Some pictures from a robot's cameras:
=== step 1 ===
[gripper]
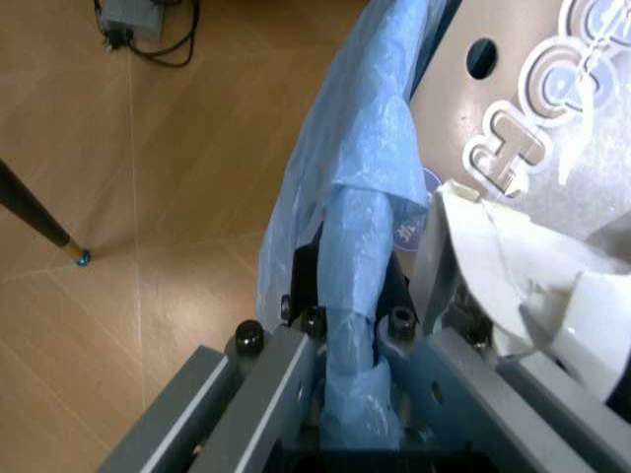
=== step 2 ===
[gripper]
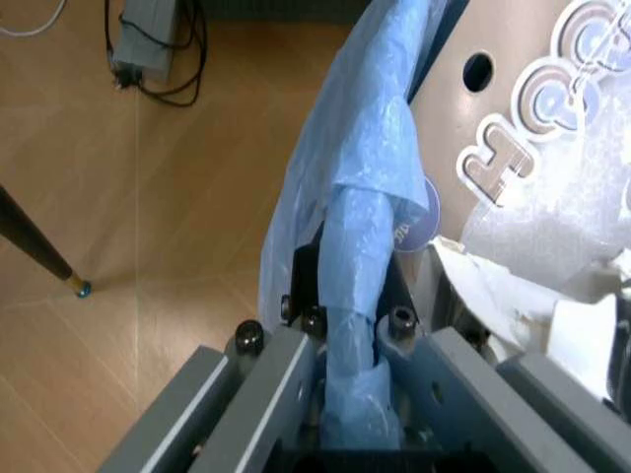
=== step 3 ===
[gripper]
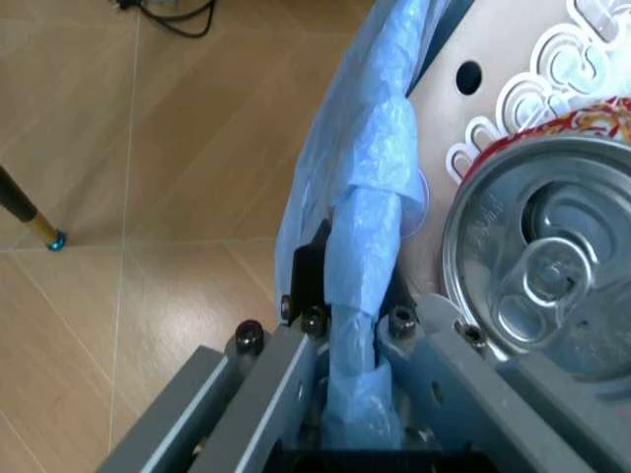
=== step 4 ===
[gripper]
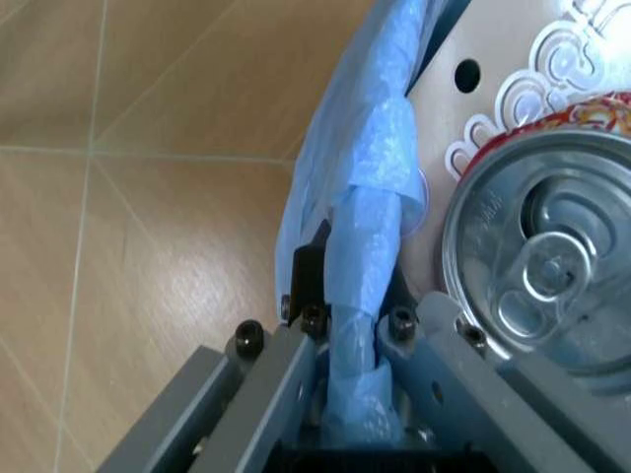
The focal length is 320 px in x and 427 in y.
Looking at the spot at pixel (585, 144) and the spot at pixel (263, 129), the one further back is the spot at pixel (263, 129).
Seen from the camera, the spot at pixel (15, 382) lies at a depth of 28 centimeters.
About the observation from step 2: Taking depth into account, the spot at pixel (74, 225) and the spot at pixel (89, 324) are 19 centimeters apart.
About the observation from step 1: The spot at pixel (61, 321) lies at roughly 72 centimeters from the camera.
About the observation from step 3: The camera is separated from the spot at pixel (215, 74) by 72 centimeters.
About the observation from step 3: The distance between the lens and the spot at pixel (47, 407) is 55 centimeters.
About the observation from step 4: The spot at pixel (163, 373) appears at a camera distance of 29 centimeters.
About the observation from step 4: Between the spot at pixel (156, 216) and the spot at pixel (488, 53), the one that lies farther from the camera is the spot at pixel (156, 216).
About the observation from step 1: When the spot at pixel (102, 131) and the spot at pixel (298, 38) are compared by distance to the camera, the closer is the spot at pixel (102, 131).
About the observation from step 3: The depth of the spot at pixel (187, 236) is 64 centimeters.
